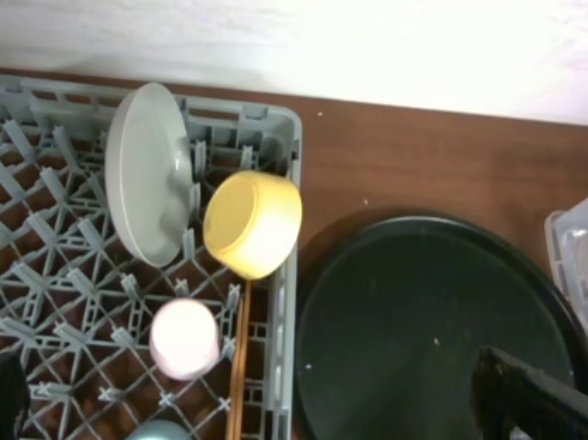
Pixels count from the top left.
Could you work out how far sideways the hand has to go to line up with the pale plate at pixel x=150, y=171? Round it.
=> Maybe 11 cm to the left.
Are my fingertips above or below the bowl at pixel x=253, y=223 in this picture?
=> The fingertips appear below the bowl at pixel x=253, y=223 in the picture.
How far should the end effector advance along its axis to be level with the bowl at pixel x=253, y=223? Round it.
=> About 33 cm.
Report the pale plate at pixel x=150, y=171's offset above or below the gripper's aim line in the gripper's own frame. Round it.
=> Move the gripper 10 cm down.
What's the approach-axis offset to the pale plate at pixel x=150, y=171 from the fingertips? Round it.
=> It's 38 cm.
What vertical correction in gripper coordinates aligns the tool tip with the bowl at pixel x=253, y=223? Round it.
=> Move 13 cm down.
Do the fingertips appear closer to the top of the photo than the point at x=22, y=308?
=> No.
